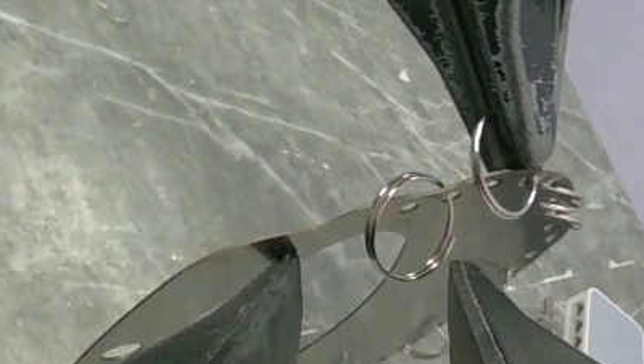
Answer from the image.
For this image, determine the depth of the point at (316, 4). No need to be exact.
That's 52 centimetres.
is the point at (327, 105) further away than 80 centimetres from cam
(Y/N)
N.
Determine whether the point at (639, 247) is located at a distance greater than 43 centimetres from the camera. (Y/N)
Y.
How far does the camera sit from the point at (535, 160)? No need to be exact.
It's 14 centimetres away.
